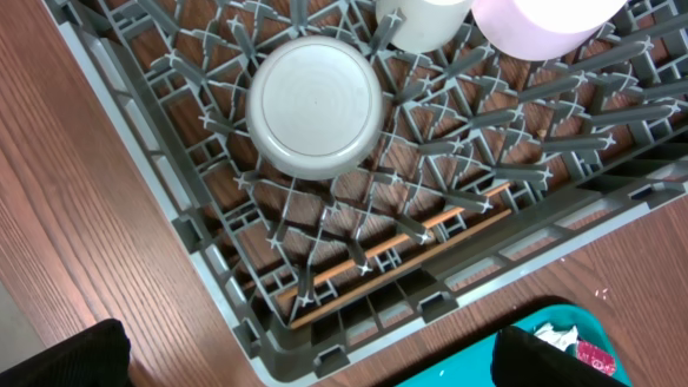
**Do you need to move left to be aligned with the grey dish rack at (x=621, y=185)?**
No.

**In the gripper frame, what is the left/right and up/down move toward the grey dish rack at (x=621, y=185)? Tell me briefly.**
Move the gripper 26.6 centimeters right and 5.6 centimeters down.

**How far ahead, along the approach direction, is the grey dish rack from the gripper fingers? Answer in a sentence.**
Projected onto the approach axis, the distance from the fingertips to the grey dish rack comes to 23.1 centimeters.

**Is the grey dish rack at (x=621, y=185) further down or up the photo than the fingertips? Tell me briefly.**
In the photo, the grey dish rack at (x=621, y=185) appears further up.

